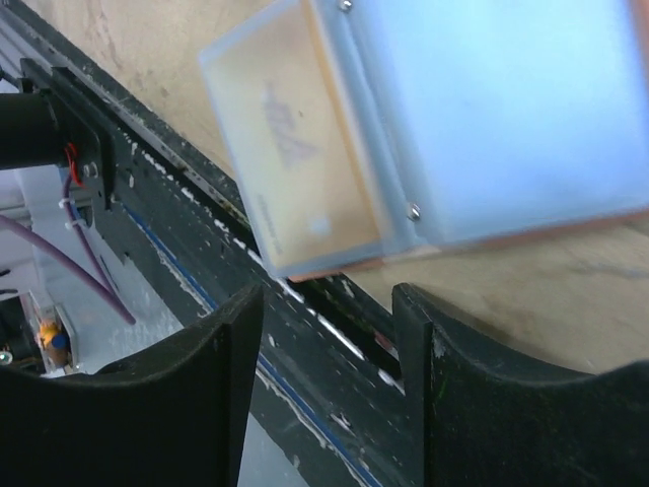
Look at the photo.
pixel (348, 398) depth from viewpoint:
188 mm
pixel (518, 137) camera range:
98 mm
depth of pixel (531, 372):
67 mm
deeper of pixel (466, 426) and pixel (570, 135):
pixel (570, 135)
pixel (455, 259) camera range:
131 mm
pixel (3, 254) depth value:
822 mm
